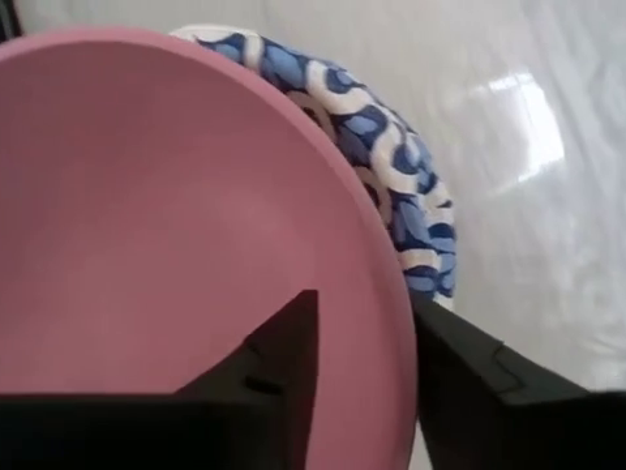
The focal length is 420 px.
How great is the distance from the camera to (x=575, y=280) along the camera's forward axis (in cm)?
19.1

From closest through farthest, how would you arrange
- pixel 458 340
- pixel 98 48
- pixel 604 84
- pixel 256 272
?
pixel 458 340, pixel 98 48, pixel 256 272, pixel 604 84

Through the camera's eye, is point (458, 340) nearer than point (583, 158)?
Yes

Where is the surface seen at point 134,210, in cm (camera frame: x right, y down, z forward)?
(-5.7, -0.8, 13.8)

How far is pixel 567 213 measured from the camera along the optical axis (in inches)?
7.52

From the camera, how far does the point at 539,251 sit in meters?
0.20

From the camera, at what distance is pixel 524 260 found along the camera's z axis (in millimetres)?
196

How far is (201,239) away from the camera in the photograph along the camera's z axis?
137 millimetres

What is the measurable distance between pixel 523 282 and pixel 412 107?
0.320 feet

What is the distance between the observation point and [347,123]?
14.3cm

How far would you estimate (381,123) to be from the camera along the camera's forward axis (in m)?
0.14

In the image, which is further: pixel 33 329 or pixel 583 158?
pixel 583 158

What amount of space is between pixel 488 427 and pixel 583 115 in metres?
0.18

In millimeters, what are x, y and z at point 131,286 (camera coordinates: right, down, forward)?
(-60, 17, 142)

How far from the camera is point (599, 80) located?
185 millimetres

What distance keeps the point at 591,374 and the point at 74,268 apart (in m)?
0.22

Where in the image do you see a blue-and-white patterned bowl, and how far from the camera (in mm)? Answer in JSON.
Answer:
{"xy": [399, 183], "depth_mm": 137}

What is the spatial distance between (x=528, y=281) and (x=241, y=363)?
17.0 centimetres
